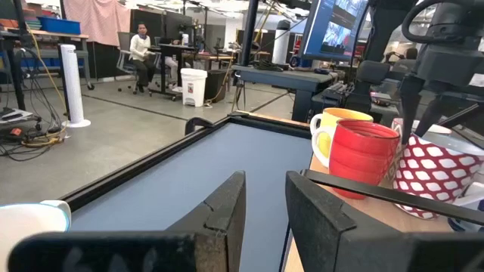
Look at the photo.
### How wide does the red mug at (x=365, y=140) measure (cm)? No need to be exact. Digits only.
9

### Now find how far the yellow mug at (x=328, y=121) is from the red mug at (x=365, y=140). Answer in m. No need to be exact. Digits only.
0.11

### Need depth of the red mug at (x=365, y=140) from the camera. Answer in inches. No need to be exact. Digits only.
13

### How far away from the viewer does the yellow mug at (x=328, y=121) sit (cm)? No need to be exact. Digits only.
44

